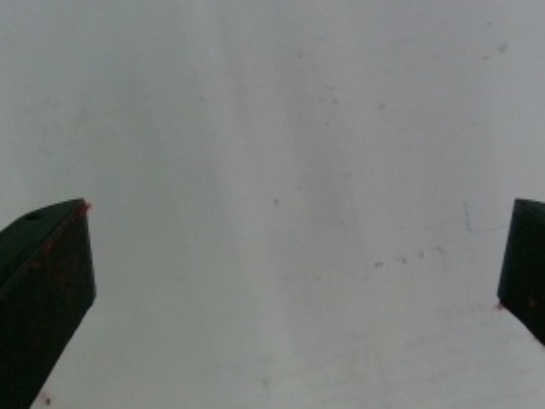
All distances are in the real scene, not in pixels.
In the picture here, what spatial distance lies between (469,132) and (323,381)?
5.92 inches

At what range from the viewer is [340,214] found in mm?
226

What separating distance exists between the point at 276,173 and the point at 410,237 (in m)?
0.076

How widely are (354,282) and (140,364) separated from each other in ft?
0.414

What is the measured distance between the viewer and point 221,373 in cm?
24.8

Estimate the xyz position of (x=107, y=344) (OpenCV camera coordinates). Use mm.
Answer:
(-91, 77, 246)

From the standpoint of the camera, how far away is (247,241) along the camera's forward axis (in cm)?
22.9

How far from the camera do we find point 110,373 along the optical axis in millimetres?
250

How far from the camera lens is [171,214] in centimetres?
22.6

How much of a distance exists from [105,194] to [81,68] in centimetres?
6.3

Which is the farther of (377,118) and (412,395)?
(412,395)

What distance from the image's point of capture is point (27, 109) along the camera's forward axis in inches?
8.42

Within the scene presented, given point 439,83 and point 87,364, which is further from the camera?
point 87,364

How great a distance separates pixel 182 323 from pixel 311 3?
0.571 ft

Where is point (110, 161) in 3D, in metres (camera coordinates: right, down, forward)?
(-0.082, -0.022, 0.221)

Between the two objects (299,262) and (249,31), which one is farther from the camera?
(299,262)

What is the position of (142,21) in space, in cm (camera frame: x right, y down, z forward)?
(-6.0, -8.5, 20.3)

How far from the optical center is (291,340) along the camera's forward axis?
0.243 metres

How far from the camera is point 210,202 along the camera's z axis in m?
0.223

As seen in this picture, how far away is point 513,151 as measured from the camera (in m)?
0.221

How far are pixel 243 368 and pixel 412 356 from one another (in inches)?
3.58
